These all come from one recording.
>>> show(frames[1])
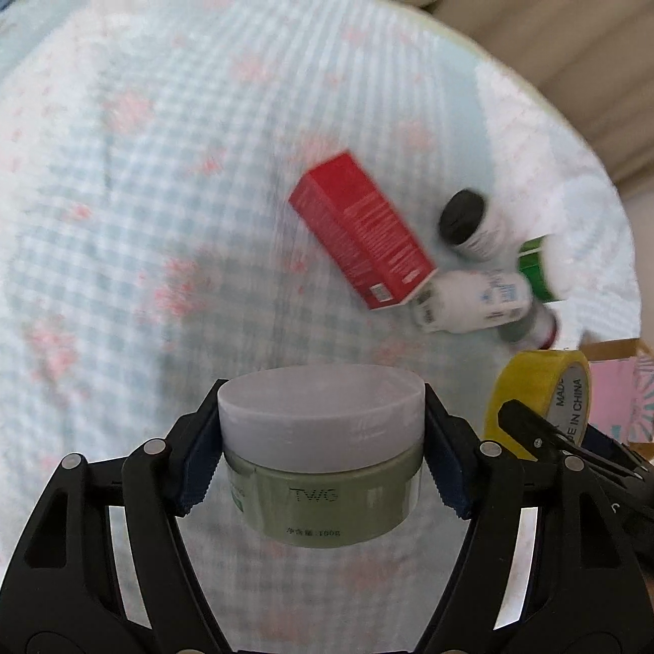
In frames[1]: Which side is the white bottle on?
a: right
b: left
a
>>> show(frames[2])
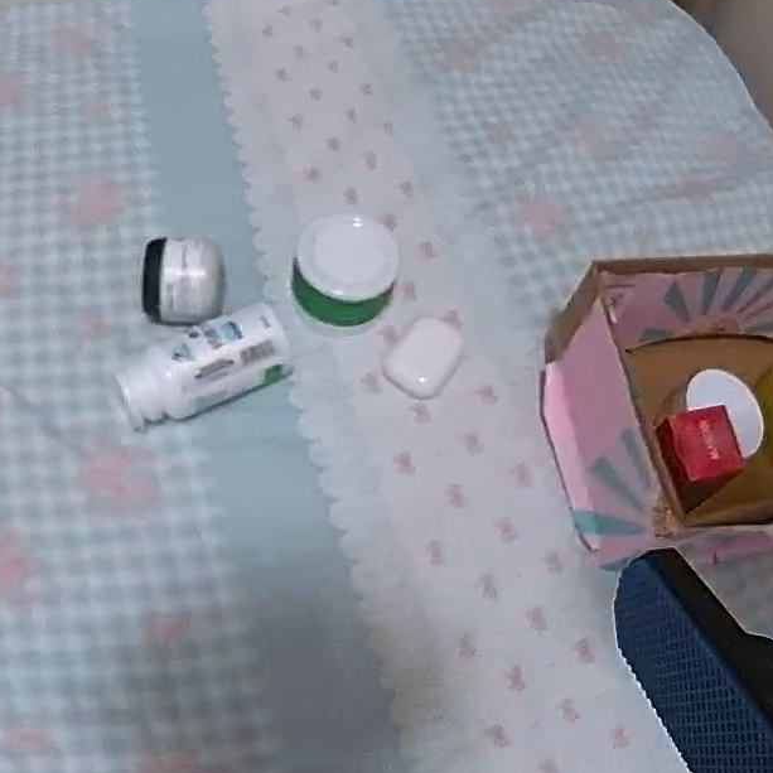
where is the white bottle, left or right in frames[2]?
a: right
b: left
b
